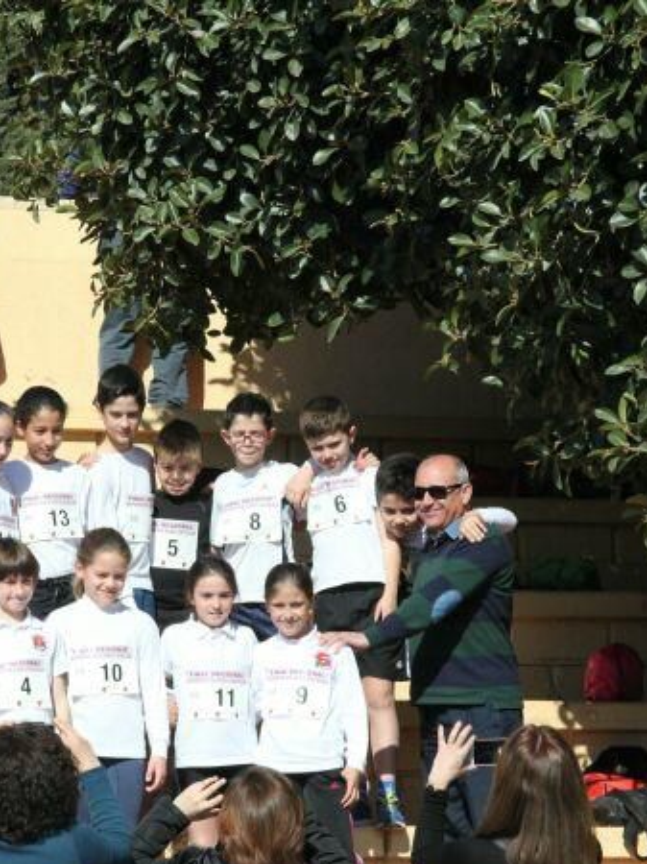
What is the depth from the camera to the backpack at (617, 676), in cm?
1171.1
